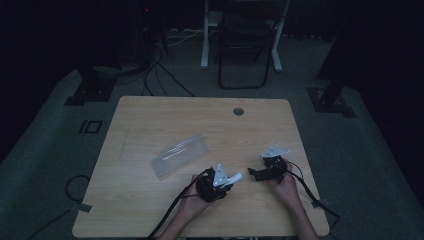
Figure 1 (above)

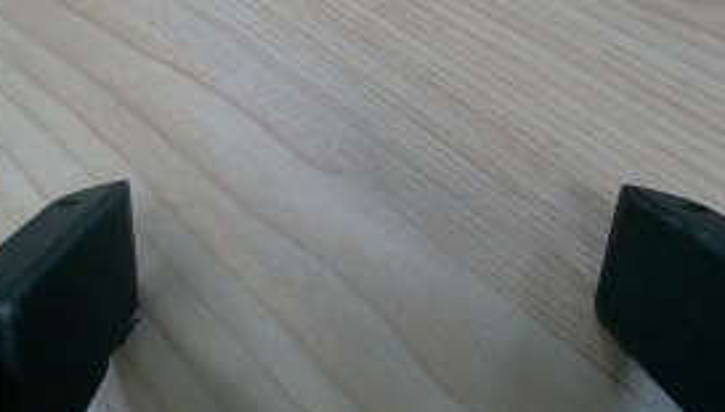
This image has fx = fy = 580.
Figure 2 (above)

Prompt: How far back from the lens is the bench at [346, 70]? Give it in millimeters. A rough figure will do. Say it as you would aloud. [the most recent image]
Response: one hundred twenty-three millimetres

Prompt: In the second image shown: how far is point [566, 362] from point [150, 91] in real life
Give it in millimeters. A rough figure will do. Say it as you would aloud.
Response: ninety-four millimetres

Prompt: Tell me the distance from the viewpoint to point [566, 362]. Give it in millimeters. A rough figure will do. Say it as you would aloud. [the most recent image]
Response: ninety-nine millimetres

